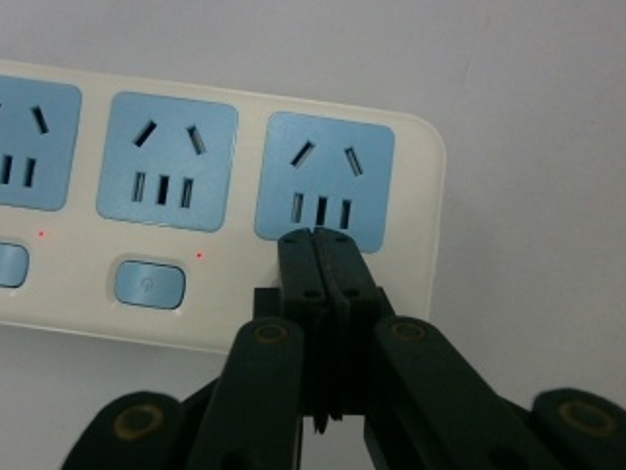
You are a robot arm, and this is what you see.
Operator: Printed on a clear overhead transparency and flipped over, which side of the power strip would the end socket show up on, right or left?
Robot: left
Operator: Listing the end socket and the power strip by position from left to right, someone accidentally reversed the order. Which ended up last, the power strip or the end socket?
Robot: the power strip
